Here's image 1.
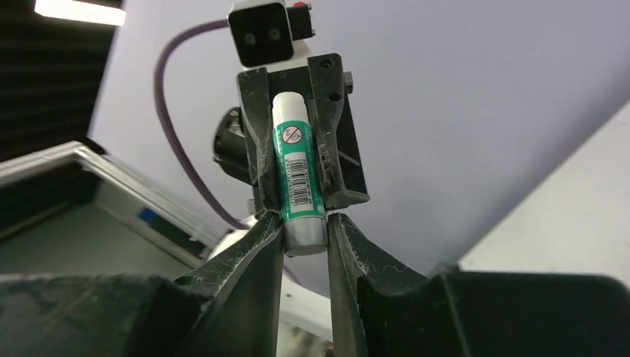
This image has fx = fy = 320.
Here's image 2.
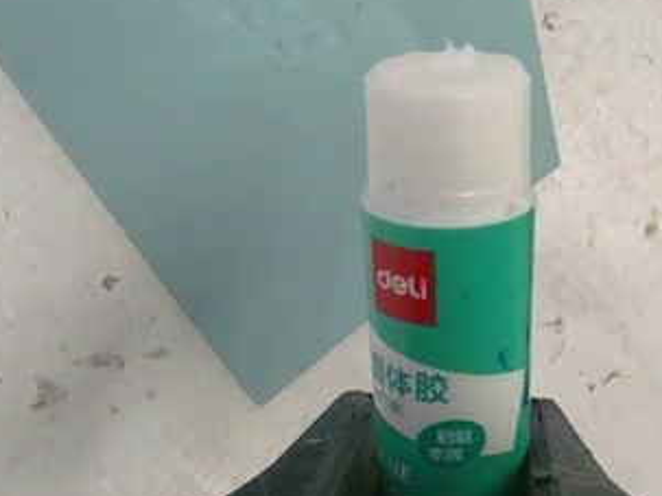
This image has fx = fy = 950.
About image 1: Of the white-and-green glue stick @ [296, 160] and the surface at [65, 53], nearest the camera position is the white-and-green glue stick @ [296, 160].
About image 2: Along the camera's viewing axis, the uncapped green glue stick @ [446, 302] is 10.0 cm out.
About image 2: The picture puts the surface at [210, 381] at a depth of 27.0 cm.
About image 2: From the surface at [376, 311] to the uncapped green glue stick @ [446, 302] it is 0.9 cm.
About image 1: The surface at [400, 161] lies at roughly 69.0 cm from the camera.
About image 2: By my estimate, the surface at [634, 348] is 32.6 cm from the camera.
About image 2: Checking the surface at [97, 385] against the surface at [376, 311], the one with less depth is the surface at [376, 311].
